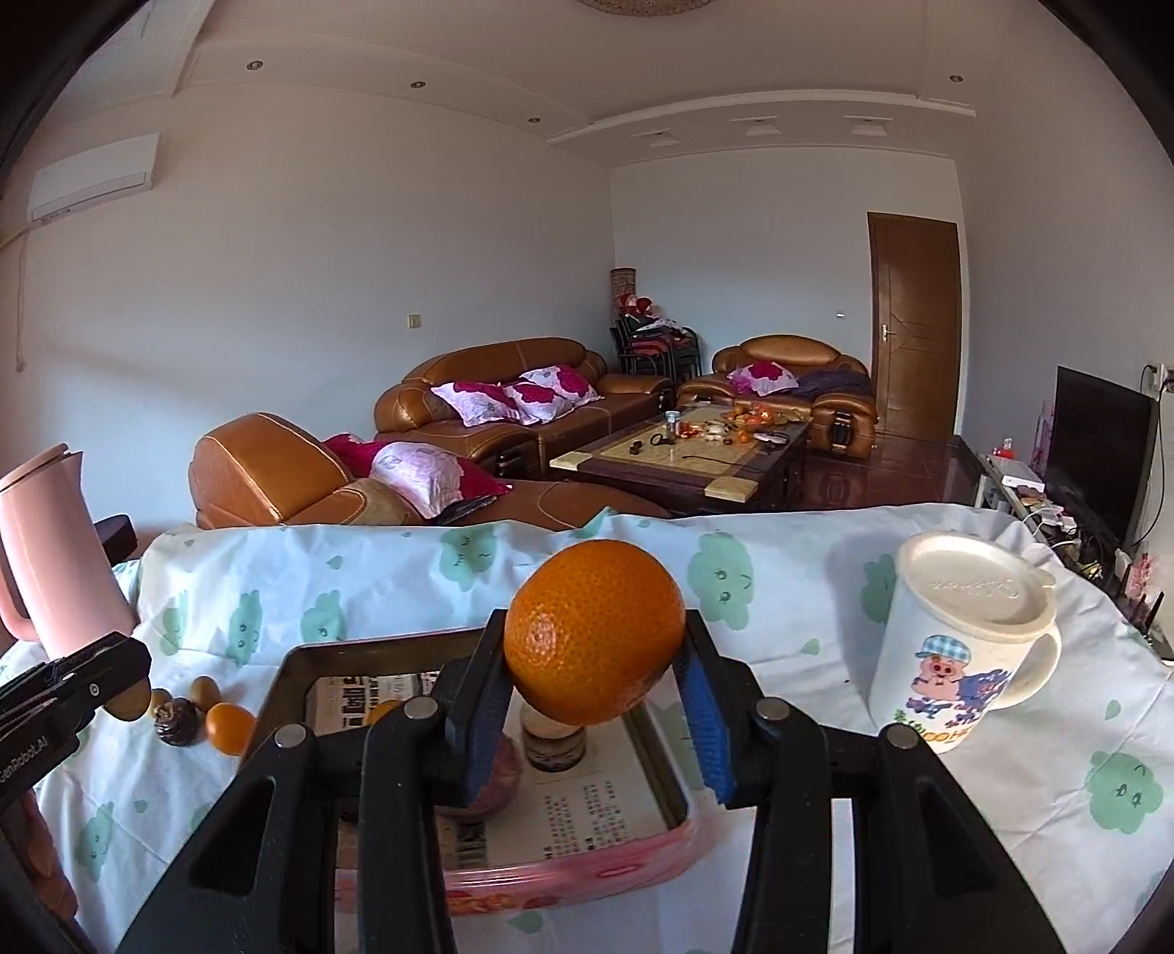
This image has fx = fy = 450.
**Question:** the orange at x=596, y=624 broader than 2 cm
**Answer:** Yes.

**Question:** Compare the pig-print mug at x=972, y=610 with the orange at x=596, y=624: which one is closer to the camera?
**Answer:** The orange.

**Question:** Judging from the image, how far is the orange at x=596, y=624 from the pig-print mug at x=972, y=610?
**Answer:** 17.5 cm.

